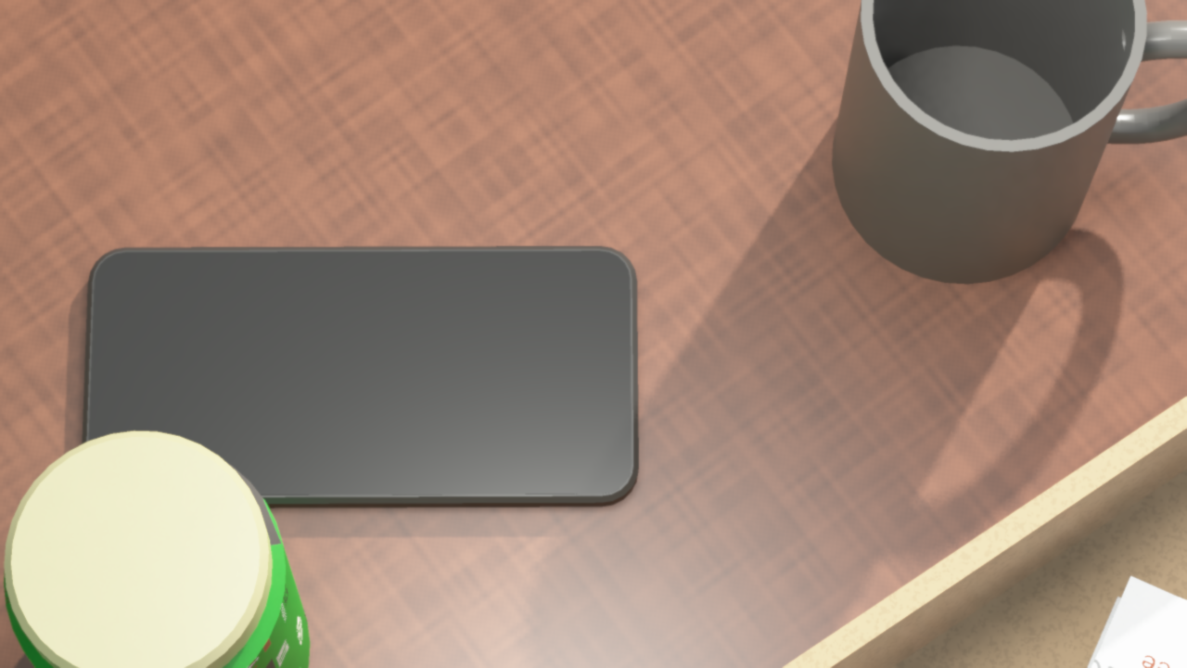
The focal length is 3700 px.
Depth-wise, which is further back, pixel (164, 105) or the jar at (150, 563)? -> Pixel (164, 105).
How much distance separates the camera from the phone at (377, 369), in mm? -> 1025 millimetres.
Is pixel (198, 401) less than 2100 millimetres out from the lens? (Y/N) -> Y.
